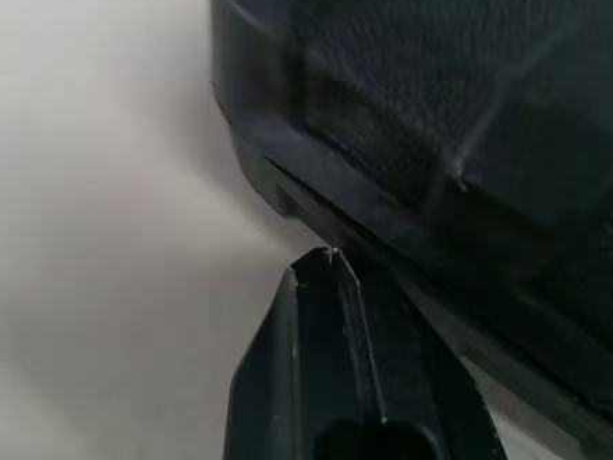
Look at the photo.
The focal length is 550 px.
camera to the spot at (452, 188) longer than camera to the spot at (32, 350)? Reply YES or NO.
NO
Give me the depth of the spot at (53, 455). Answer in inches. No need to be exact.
~4 inches
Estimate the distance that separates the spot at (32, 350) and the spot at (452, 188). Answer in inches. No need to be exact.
~3 inches
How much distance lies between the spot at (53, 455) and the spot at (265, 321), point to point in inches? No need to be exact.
~2 inches
